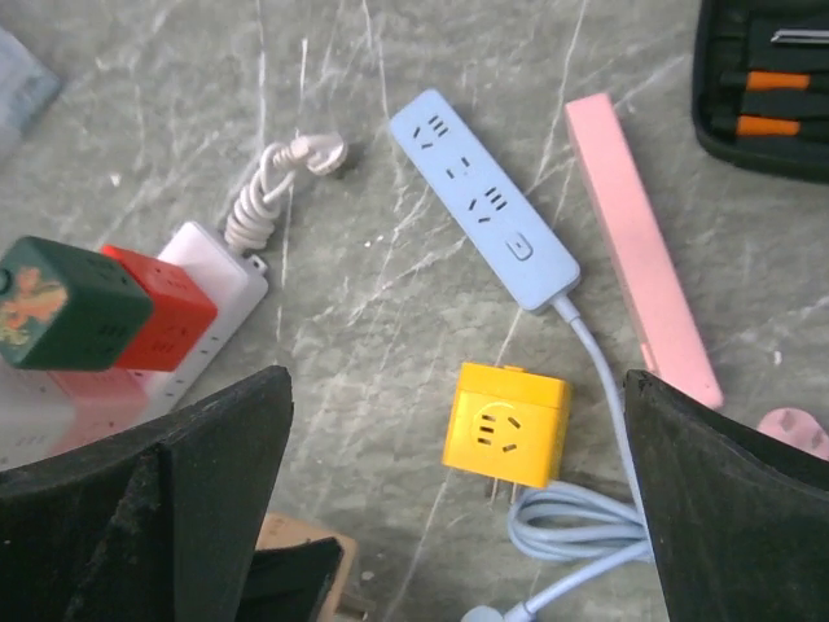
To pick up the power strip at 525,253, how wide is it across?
around 0.043m

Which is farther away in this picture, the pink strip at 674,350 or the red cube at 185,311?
the red cube

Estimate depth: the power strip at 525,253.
around 0.350m

